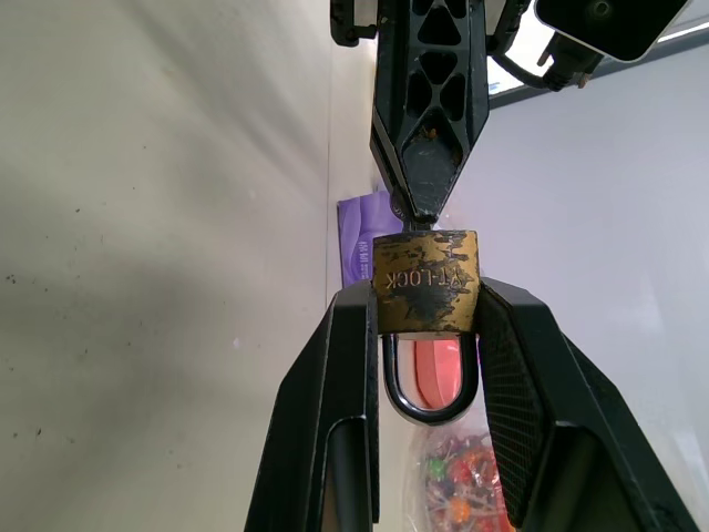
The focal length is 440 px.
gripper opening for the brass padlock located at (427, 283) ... 0.024 meters
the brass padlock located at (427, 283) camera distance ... 0.095 meters
